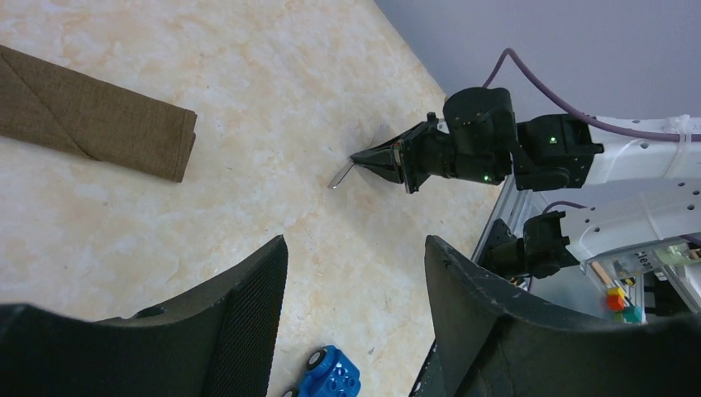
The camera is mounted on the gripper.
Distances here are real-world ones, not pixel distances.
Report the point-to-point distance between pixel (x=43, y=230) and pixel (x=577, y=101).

I get 85.6 cm.

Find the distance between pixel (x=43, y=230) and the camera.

Estimated at 29.9 cm.

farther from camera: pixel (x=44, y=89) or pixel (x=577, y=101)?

Farther: pixel (x=577, y=101)

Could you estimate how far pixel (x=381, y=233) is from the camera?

Looks like 52.5 cm.

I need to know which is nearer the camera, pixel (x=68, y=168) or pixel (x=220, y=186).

Pixel (x=68, y=168).

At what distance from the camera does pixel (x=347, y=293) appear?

It's about 45.6 cm away.

